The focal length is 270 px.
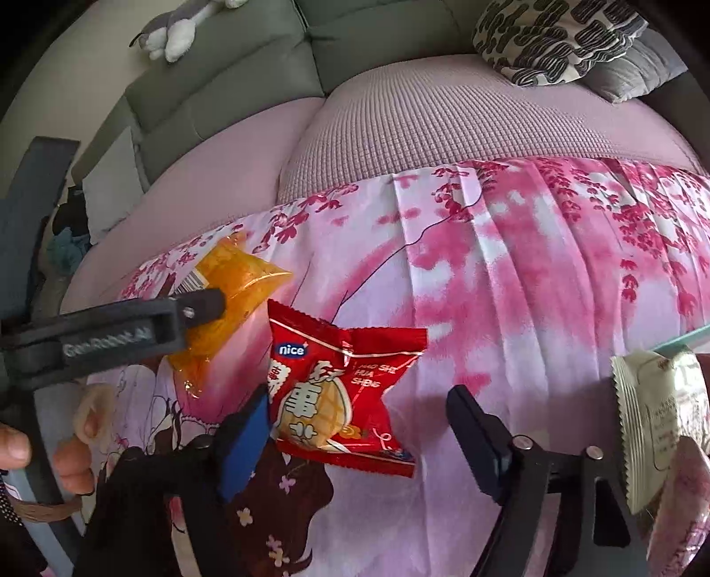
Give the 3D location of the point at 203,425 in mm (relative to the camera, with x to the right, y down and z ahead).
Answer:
(-109, 78, 155)

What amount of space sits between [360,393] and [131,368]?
0.258 metres

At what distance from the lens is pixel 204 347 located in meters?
0.157

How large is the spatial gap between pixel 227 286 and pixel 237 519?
0.147m

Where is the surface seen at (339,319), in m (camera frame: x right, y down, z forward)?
(-0.012, 0.004, 0.160)

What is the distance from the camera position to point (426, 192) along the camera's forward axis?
0.190 meters

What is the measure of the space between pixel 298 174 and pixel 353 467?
315mm

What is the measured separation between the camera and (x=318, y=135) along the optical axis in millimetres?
319

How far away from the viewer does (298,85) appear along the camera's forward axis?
0.549 m

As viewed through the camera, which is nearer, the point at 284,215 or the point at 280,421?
the point at 280,421

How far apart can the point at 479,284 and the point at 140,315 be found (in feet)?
0.536

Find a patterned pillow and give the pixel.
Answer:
[546, 40]

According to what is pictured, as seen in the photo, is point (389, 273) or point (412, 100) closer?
point (389, 273)

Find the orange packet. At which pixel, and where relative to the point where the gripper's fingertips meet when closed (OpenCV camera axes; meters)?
[239, 275], offset (-0.078, -0.060, 0.033)

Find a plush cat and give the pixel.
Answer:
(177, 31)

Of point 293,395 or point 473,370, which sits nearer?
point 293,395

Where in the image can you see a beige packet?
(652,421)

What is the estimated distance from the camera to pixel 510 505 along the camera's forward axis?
1.73 inches

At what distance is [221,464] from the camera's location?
60mm

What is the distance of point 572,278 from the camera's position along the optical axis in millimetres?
121

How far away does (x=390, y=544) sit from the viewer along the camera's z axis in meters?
0.093
